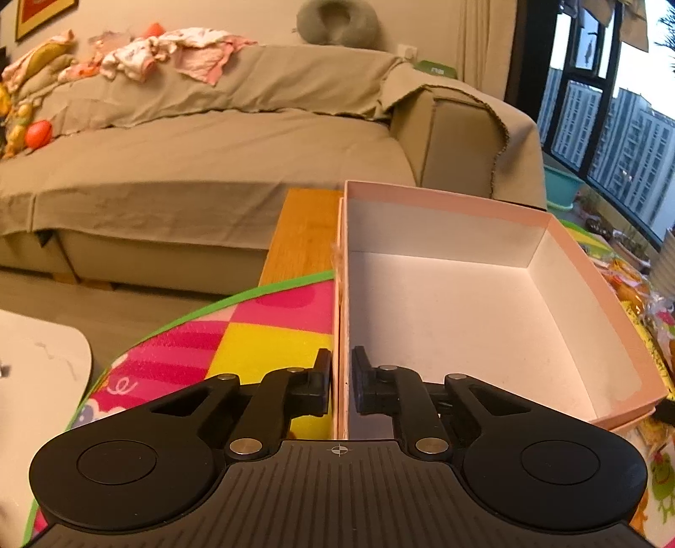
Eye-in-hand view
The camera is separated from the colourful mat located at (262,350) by 0.19 metres.
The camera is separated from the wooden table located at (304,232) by 0.30 metres.
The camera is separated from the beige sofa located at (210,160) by 0.66 metres.
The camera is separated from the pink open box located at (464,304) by 0.23 metres.
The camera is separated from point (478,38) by 0.95 metres.
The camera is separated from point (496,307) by 0.23 metres.
